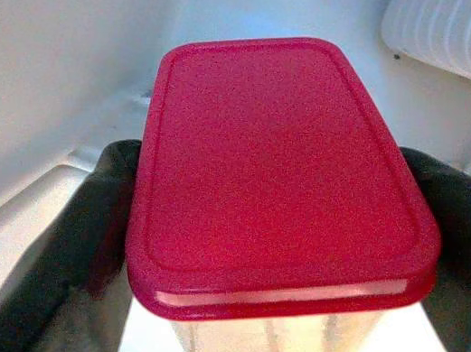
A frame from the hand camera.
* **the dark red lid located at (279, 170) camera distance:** 7.6 centimeters
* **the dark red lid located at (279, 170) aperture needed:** 5.5 centimeters
